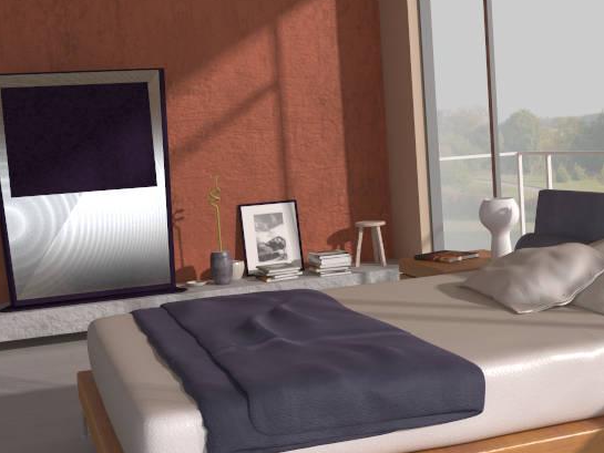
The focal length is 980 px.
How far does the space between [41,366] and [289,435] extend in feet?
12.2

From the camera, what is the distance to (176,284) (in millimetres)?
7461

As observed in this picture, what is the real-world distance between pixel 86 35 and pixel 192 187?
52.3 inches

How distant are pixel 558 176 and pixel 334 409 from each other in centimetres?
2158

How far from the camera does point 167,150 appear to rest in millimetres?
7046

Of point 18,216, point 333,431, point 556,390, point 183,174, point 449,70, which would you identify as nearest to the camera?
point 333,431

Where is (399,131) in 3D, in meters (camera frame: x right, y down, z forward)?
(0.76, -0.75, 7.66)

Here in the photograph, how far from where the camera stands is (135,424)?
9.47 feet

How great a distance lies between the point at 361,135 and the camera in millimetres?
7862

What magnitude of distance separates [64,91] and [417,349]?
14.1 ft

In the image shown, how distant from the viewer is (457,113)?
2434 cm

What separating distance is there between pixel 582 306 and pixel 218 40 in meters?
4.41

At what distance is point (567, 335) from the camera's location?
3375 mm

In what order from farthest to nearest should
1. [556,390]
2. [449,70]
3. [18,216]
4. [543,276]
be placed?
[449,70] > [18,216] > [543,276] > [556,390]

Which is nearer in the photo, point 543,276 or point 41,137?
point 543,276

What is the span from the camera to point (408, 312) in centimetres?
402

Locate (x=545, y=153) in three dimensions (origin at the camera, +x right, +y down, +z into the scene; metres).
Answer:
(1.82, -0.55, 7.22)

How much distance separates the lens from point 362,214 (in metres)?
7.91

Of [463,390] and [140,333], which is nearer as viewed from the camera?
[463,390]

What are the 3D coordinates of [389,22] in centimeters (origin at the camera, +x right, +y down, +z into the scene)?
(69, -159, 765)

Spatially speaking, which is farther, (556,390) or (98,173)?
(98,173)

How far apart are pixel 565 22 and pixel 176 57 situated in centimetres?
1762

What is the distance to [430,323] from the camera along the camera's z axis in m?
3.75
